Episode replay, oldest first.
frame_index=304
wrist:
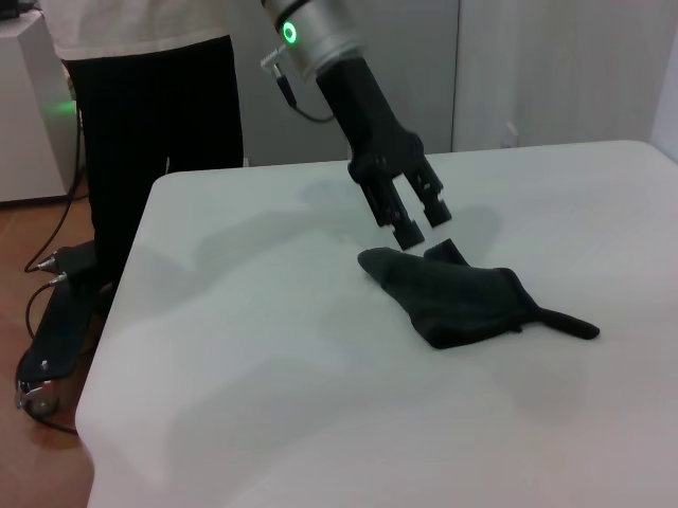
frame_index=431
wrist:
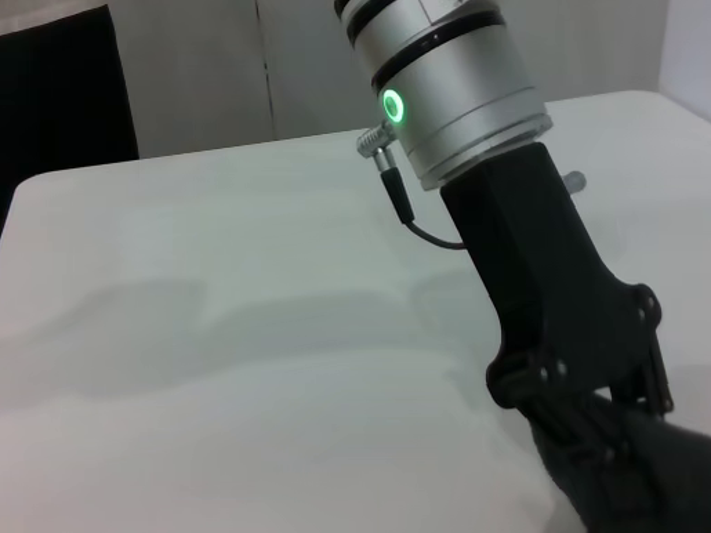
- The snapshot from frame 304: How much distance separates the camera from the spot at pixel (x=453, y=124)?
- 1885 millimeters
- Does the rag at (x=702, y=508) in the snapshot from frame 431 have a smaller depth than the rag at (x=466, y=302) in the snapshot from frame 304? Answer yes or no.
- yes
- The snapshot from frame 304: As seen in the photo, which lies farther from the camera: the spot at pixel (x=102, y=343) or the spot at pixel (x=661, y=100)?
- the spot at pixel (x=661, y=100)
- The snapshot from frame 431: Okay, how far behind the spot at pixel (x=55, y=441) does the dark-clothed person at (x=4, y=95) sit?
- 826 millimeters
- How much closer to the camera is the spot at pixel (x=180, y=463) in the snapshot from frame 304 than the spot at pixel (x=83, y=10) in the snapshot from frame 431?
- 898 millimeters
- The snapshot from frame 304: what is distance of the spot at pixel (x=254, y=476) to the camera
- 390 millimeters
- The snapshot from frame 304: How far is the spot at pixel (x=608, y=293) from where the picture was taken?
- 536 millimeters
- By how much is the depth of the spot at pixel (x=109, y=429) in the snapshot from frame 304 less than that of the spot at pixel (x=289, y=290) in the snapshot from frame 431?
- 119 millimeters
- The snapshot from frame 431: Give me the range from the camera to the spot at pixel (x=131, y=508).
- 389 millimeters
